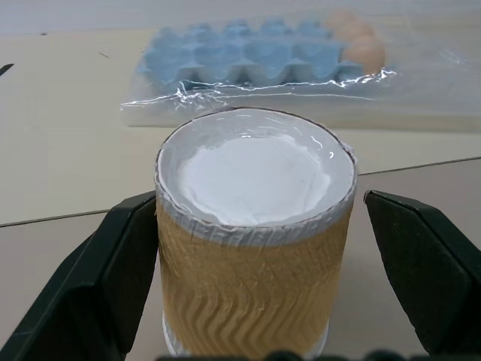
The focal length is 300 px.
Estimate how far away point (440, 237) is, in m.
0.07
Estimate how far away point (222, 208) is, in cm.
6.8
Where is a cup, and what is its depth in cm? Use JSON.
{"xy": [256, 182], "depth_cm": 7.7}
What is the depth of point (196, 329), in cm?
7.9
